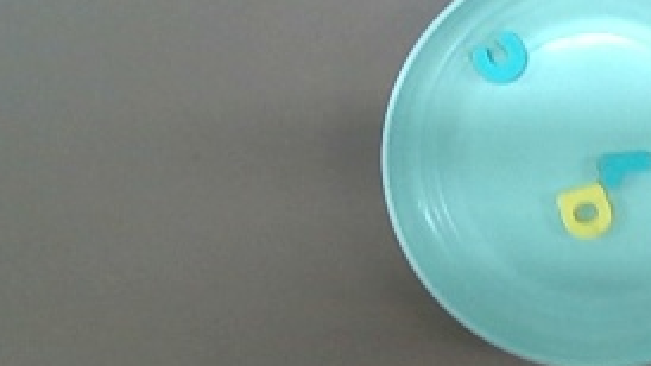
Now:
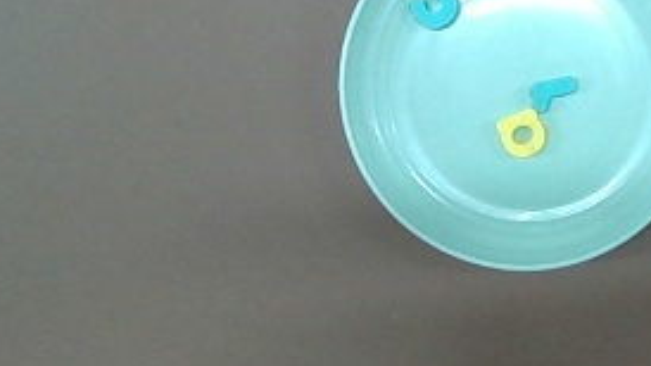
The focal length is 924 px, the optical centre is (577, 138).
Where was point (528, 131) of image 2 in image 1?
[592, 210]
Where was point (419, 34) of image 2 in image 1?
[477, 87]
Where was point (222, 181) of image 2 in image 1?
[239, 228]
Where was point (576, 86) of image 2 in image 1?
out of view
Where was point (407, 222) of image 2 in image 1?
[445, 300]
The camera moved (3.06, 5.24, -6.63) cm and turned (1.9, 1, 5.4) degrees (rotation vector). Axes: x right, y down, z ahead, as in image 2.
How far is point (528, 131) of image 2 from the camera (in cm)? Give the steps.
Same point in image 1: (592, 210)
Lens distortion: small
Without the rotation = (592, 210) rotated by (-1.9, -1, -5.4) degrees = (584, 240)
Disparity in y = 240 - 131 = 109 px
Pixels from centre = 240 - 138 = 102 px
Depth = (focal length · move down - pixels from centre · move ahead) / disparity = (924 · 5.24 - 102 · (-6.63)) / 109 = (4841.76 - (-676.26)) / 109 = 5518.02 / 109 = 50.6 cm
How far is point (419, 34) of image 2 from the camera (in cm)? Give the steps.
Same point in image 1: (477, 87)
Lens distortion: small
Without the rotation = (477, 87) rotated by (-1.9, -1, -5.4) degrees = (458, 128)
Disparity in y = 128 - 34 = 94 px
Pixels from centre = 128 - 138 = -10 px
Depth = (focal length · move down - pixels from centre · move ahead) / disparity = (924 · 5.24 - (-10) · (-6.63)) / 94 = (4841.76 - 66.3) / 94 = 4775.46 / 94 = 50.8 cm
